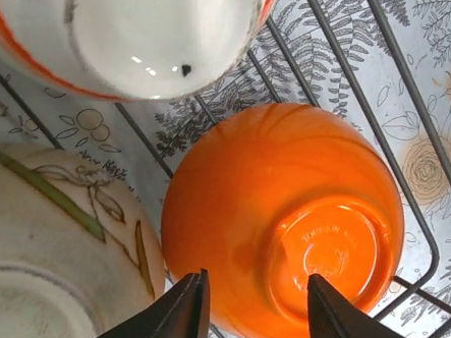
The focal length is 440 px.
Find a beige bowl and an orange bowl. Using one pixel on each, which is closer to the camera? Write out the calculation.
Beige bowl: pixel (6, 261), depth: about 12.4 cm
Orange bowl: pixel (285, 212), depth: about 16.3 cm
Comparison: 12.4 < 16.3
Closer: beige bowl
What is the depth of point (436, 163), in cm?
27.2
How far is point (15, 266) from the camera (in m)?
0.124
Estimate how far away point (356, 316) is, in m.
0.102
